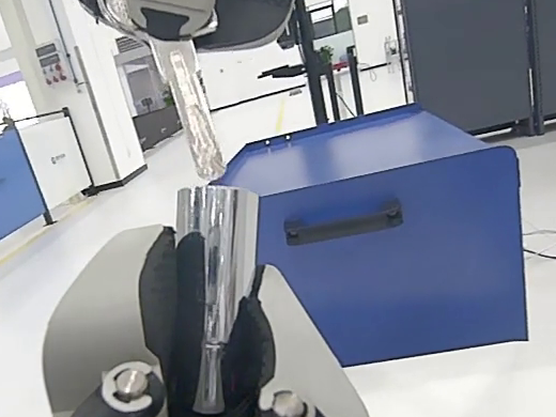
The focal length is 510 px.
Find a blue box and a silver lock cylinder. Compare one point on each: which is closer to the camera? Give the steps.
Blue box: at (402, 236), depth ~ 63.0 cm
Silver lock cylinder: at (216, 260), depth ~ 11.7 cm
Comparison: 11.7 < 63.0
Answer: silver lock cylinder
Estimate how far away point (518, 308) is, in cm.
63.7
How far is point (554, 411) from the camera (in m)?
0.466
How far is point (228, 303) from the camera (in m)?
0.116
